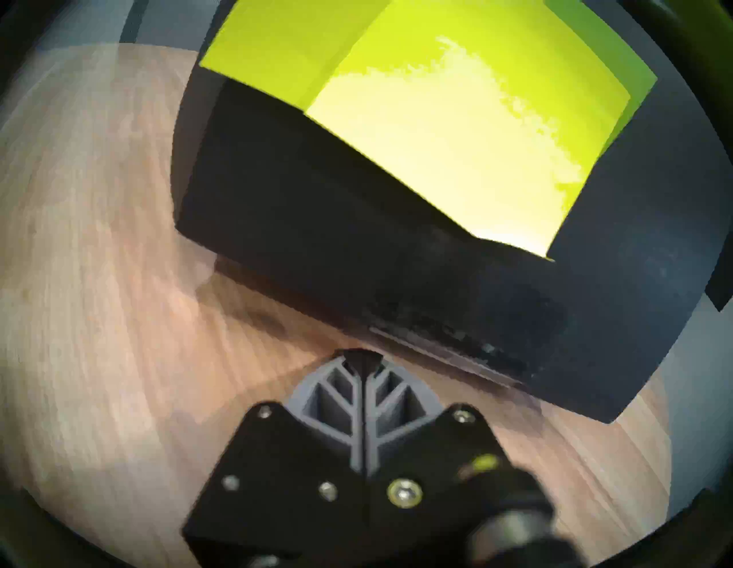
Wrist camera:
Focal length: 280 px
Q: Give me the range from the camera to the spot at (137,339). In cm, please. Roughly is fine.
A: 9 cm
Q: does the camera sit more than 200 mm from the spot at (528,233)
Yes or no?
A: no
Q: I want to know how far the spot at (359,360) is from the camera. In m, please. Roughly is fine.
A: 0.11 m
